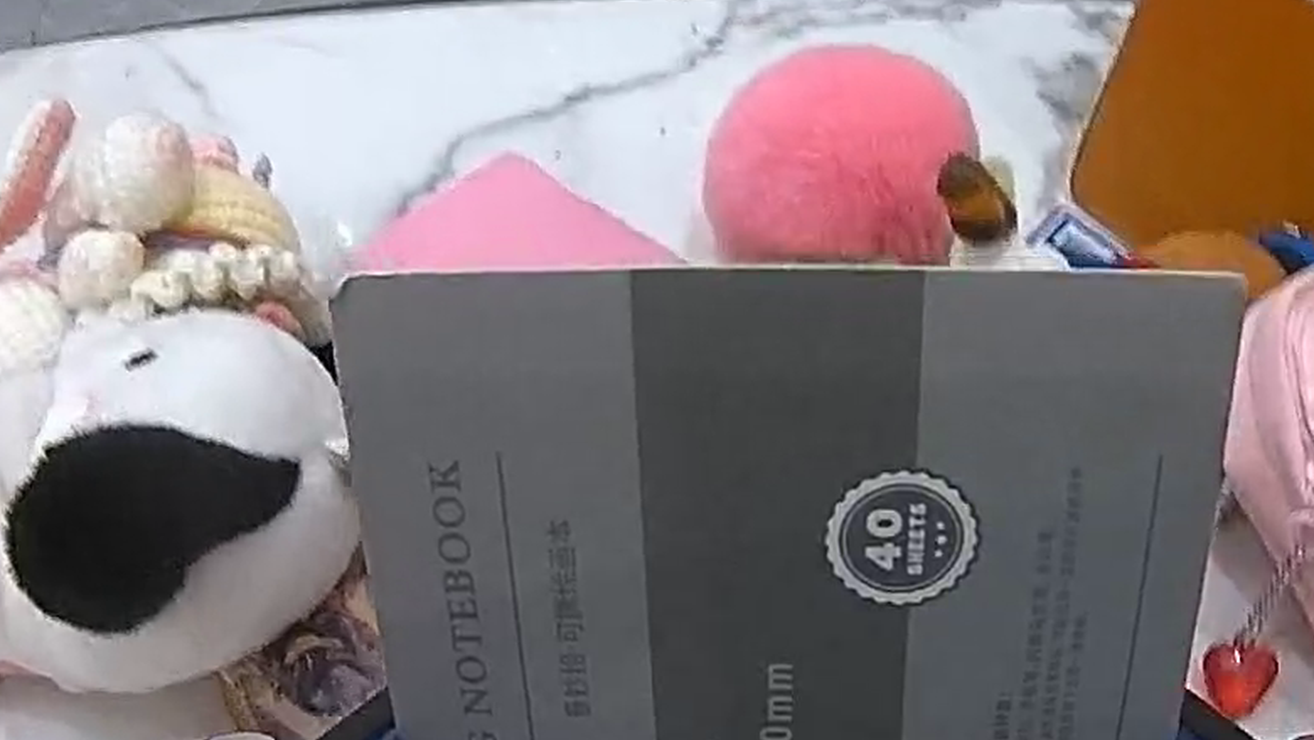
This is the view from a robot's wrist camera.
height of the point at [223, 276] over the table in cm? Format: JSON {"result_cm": 6.0}
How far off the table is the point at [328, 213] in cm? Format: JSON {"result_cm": 0.0}
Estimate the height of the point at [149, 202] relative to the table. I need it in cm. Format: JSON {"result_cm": 7.2}
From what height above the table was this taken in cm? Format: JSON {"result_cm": 24.5}
